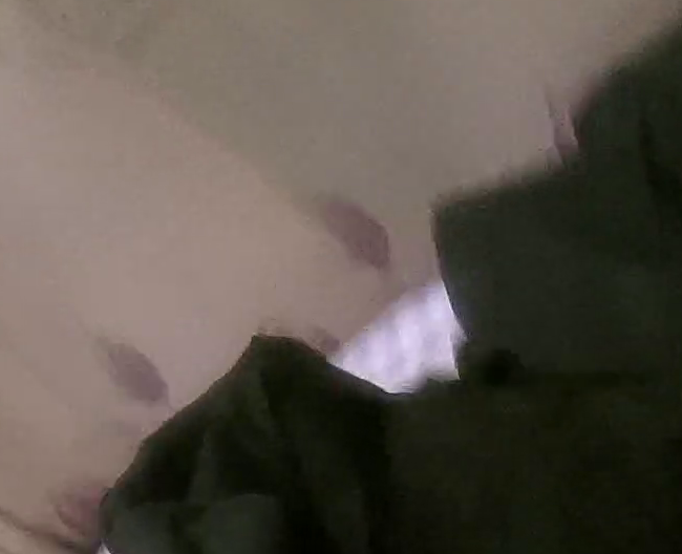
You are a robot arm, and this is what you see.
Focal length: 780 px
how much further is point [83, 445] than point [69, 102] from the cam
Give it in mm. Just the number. 172
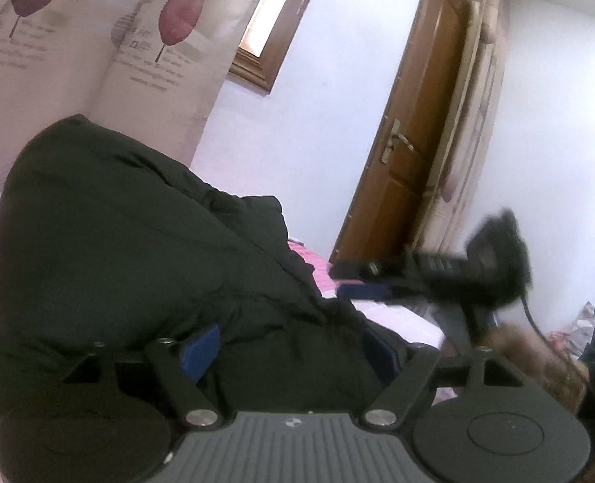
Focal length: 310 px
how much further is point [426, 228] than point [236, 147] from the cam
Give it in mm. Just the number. 690
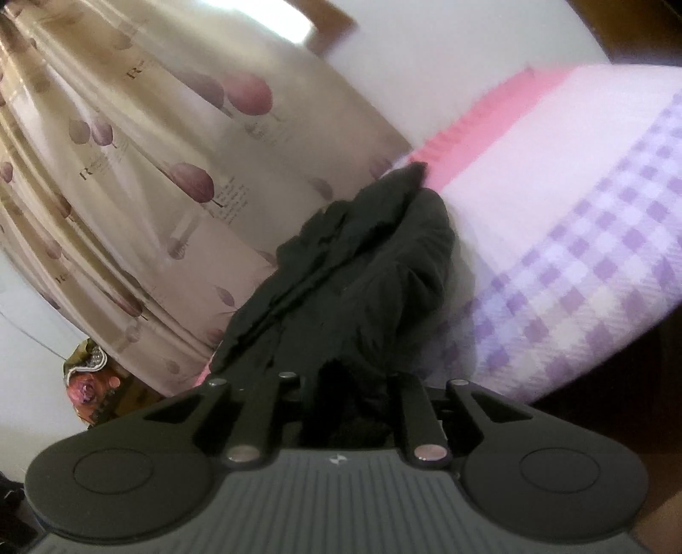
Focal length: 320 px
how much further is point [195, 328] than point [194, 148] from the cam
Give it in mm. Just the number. 287
